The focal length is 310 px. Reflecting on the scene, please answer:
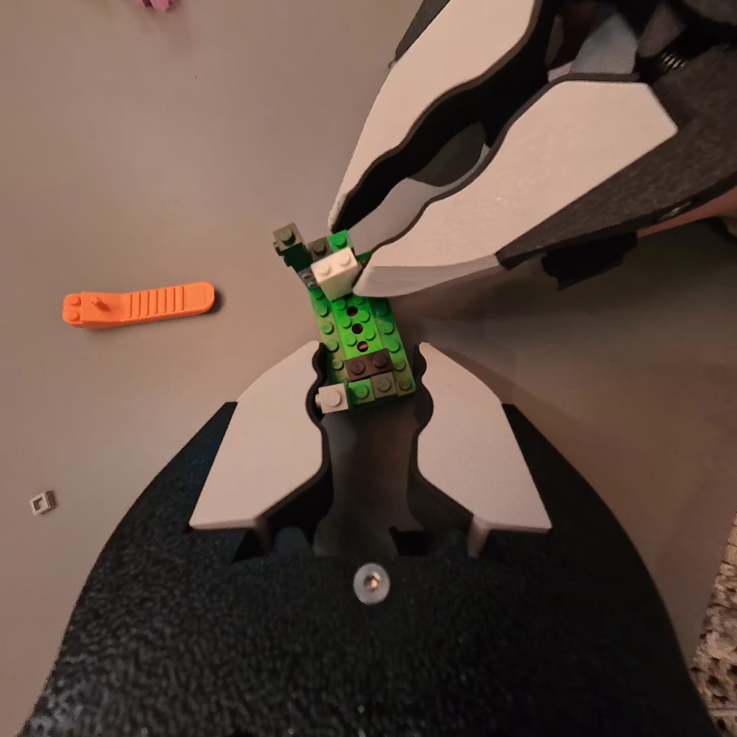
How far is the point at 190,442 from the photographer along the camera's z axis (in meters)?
0.08

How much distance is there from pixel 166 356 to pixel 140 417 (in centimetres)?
3.1

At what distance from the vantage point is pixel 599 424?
13.6cm

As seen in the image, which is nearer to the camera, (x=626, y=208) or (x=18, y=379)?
(x=626, y=208)

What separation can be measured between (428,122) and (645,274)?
0.418 feet

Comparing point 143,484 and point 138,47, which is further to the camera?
point 138,47

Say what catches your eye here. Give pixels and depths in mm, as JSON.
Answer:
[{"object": "table", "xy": [159, 159], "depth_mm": 179}, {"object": "green model", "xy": [361, 343], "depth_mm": 126}]

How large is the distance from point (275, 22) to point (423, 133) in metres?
0.18

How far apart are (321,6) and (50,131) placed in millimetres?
184

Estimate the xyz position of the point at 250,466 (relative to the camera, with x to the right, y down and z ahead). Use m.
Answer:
(-0.028, 0.023, 0.073)

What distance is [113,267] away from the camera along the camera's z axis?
168mm

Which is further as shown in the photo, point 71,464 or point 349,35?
point 349,35

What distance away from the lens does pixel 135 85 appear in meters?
0.19

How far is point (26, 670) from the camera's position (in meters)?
0.13

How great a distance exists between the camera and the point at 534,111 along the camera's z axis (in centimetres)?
7.7

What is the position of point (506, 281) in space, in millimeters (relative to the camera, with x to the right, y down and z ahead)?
(67, -43, 151)

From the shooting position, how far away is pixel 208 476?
0.07 m

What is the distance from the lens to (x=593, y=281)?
0.486ft
